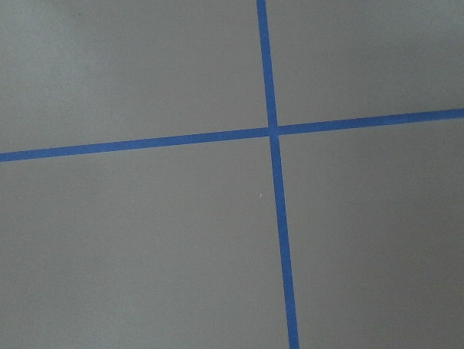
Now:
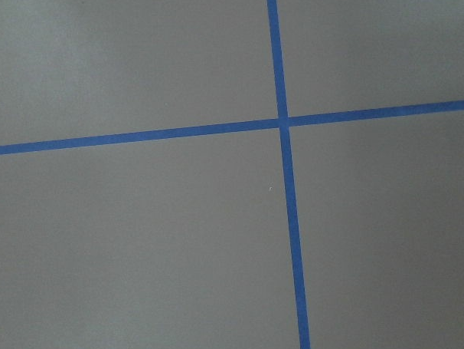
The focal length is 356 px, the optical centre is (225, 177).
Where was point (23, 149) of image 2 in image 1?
[21, 157]
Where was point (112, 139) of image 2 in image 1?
[107, 147]
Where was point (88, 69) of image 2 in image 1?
[84, 79]
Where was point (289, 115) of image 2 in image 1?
[279, 124]
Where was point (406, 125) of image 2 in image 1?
[391, 134]
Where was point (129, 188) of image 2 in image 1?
[124, 194]
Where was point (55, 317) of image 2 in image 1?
[52, 320]
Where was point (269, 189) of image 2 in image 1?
[260, 195]
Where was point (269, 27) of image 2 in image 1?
[260, 39]
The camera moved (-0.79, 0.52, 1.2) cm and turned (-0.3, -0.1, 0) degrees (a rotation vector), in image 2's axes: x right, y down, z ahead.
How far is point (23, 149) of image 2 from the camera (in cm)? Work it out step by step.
In image 1: (21, 157)
Lens distortion: small
Corrected for the turn = (21, 157) rotated by (0.3, 0.1, 0) degrees = (22, 155)
Disparity in y = 155 − 149 = 6 px, too small to triangulate
Depth ≈ 39.0 cm
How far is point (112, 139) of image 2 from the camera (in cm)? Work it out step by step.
In image 1: (107, 147)
Lens distortion: small
Corrected for the turn = (107, 147) rotated by (0.3, 0.1, 0) degrees = (108, 145)
Disparity in y = 145 − 139 = 6 px, too small to triangulate
Depth ≈ 38.3 cm
